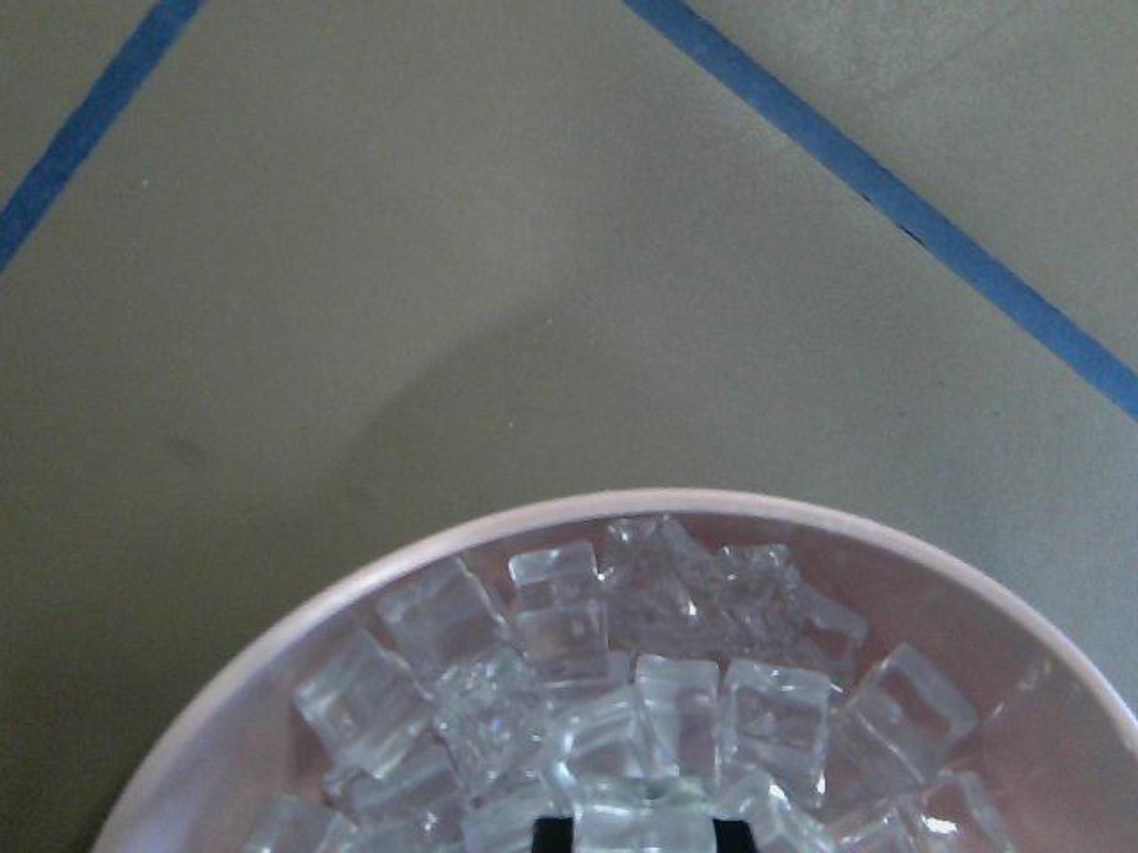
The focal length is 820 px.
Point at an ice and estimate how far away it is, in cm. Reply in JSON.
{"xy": [365, 709], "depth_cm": 18.3}
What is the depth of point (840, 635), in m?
0.189
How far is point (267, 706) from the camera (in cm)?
17.3
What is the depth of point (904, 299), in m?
0.231
